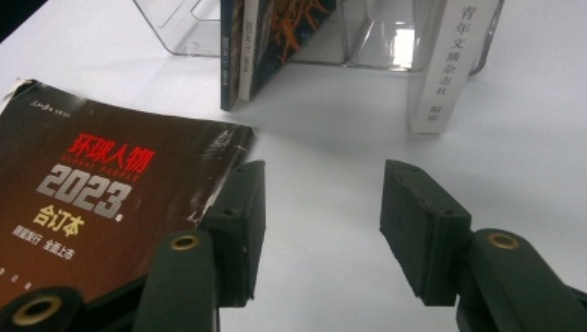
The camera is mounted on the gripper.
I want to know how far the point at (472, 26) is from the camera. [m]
0.118m
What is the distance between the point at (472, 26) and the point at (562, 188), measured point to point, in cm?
8.7cm
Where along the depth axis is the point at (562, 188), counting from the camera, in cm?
14.5cm
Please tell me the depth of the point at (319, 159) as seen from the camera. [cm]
18.4cm
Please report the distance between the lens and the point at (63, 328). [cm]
4.9cm
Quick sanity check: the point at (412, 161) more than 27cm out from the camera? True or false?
false
